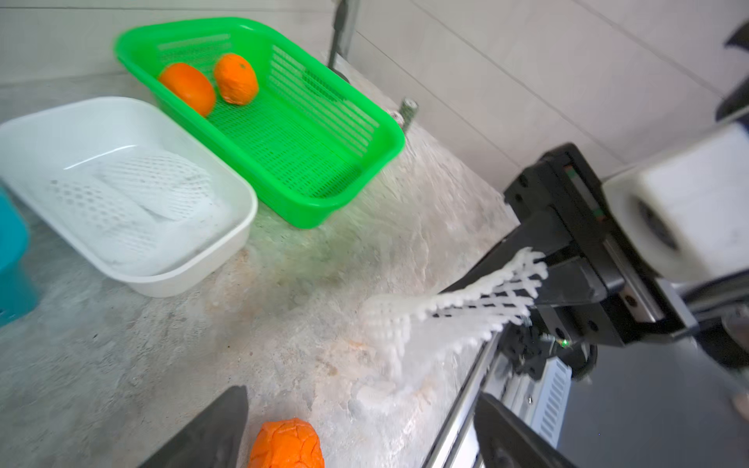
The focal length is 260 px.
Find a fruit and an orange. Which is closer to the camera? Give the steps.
Fruit: pixel (185, 82), depth ≈ 37.5 cm
Orange: pixel (287, 442), depth ≈ 21.1 cm
Depths: 21.1 < 37.5
Closer to the camera: orange
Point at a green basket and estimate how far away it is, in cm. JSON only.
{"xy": [310, 140], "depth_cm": 48.8}
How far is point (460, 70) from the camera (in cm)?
61.7
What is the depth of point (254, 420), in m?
0.26
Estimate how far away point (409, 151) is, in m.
0.59
